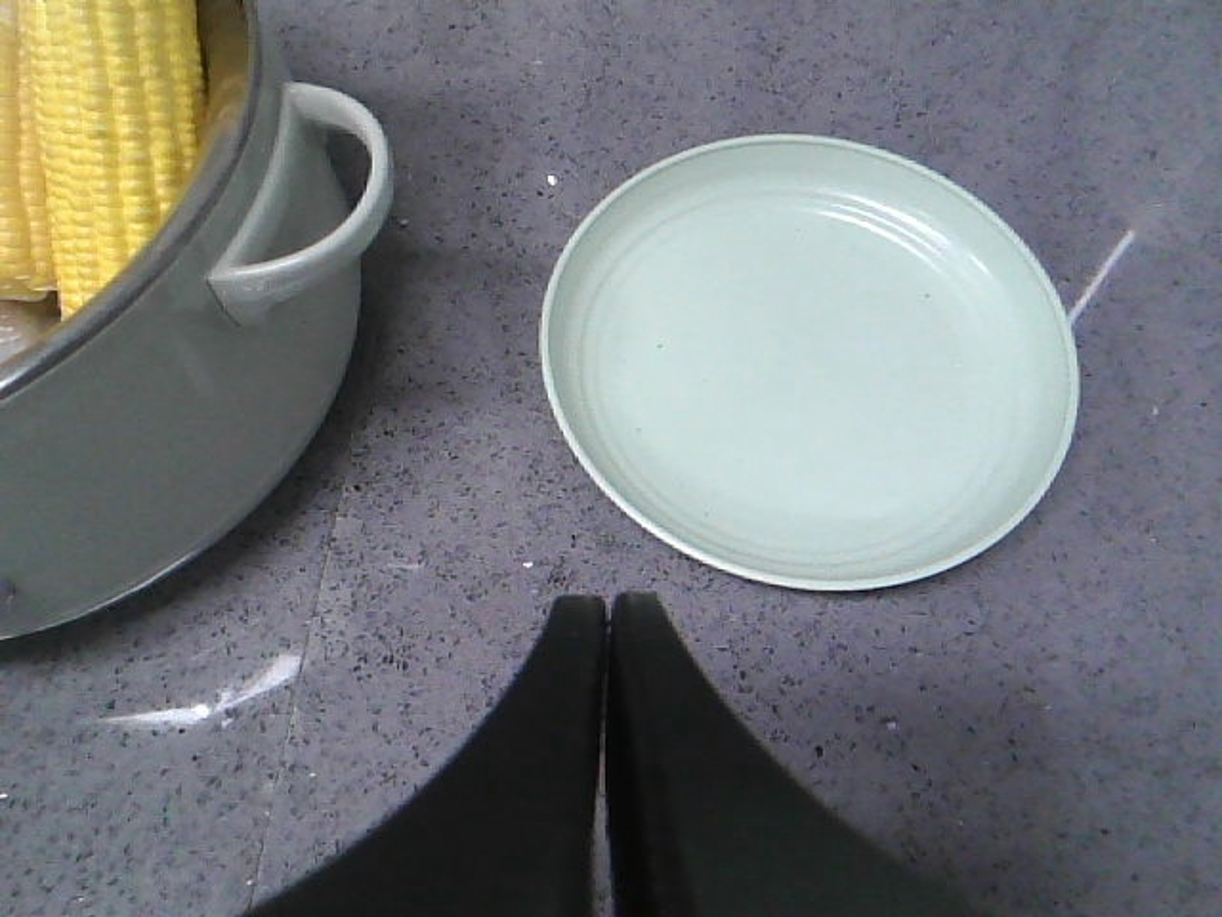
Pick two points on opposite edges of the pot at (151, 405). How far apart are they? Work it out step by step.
True size ≈ 18.4 cm
Endpoints: (22, 634), (329, 90)
Size in the image = √((329 − 22)² + (634 − 90)²) = 625 px
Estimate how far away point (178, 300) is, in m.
0.242
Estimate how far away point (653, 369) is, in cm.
36.4
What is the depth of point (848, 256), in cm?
38.7
